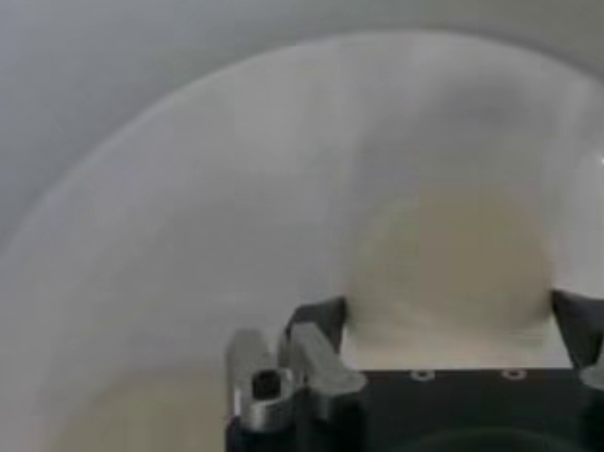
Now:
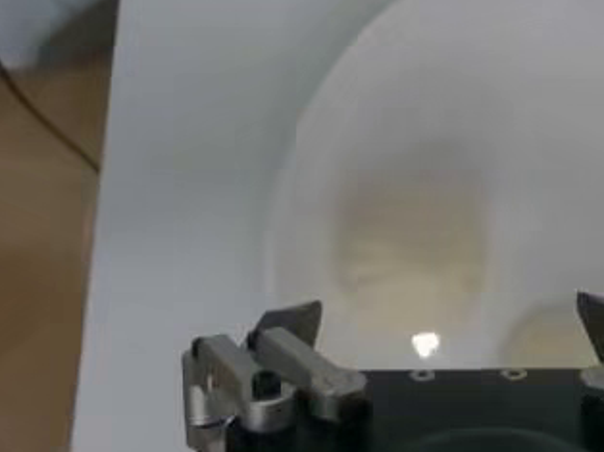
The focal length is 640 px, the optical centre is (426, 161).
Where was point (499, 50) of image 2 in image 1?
[315, 172]
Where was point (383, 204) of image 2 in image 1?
[145, 397]
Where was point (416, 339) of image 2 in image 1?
out of view
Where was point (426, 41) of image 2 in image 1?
[201, 163]
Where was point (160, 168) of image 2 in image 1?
out of view
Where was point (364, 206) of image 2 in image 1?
[115, 402]
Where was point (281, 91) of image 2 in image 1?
out of view
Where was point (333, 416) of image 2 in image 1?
on the gripper
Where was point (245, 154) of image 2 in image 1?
out of view
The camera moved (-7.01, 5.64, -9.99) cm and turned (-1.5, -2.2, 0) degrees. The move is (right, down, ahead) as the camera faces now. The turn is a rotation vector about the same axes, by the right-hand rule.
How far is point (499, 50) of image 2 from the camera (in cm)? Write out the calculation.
In image 1: (315, 172)
Lens distortion: small
With the camera's turn undone = (315, 172) rotated by (1.5, 2.2, 0) degrees = (340, 155)
Disparity in x = 340 - 499 = -159 px
Pixels from centre = 340 - 426 = -86 px
Depth = (focal length * move right - pixels from centre * move ahead) / disparity = (640 * (-7.01) - (-86) * (-9.99)) / (-159) = (-4486.4 - 859.14) / (-159) = -5345.54 / (-159) = 33.6 cm
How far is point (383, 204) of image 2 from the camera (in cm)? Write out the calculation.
In image 1: (145, 397)
Lens distortion: small
With the camera's turn undone = (145, 397) rotated by (1.5, 2.2, 0) degrees = (176, 375)
Disparity in x = 176 - 383 = -207 px
Pixels from centre = 176 - 426 = -250 px
Depth = (focal length * move right - pixels from centre * move ahead) / disparity = (640 * (-7.01) - (-250) * (-9.99)) / (-207) = (-4486.4 - 2497.5) / (-207) = -6983.9 / (-207) = 33.7 cm
